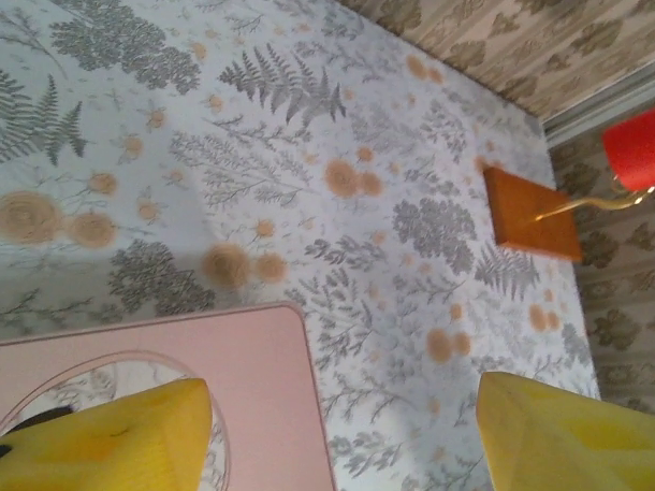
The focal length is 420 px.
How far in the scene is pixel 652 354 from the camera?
62.9 centimetres

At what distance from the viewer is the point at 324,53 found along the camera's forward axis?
1.696 ft

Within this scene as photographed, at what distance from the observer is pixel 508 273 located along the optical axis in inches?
23.37

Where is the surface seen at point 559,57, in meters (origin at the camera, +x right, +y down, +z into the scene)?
(0.382, -0.309, 0.671)

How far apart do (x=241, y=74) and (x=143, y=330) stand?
30.2 cm

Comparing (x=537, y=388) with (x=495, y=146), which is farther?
(x=495, y=146)

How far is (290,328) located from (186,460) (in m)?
0.206

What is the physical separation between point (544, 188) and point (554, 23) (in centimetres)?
25.1

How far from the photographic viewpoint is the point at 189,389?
0.085 m

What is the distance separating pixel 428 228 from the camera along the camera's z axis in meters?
0.527

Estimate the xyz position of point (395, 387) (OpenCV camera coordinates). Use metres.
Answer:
(0.070, 0.145, 0.427)

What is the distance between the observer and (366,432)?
0.394 m

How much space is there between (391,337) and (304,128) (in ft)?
0.808

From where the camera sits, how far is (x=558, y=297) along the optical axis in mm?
649

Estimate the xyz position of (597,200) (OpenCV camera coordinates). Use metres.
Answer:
(0.387, -0.065, 0.585)

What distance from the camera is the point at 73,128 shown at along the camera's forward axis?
1.083 ft

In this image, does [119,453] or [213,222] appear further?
[213,222]

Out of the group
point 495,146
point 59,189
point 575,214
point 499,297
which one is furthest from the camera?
point 575,214

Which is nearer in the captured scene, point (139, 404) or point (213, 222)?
point (139, 404)

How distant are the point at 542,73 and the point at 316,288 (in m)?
0.589

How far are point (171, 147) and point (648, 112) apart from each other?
0.500 meters

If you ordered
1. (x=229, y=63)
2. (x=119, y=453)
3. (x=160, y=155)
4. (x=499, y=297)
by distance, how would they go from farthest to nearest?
(x=499, y=297) → (x=229, y=63) → (x=160, y=155) → (x=119, y=453)

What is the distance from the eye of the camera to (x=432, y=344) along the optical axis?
47.2 cm
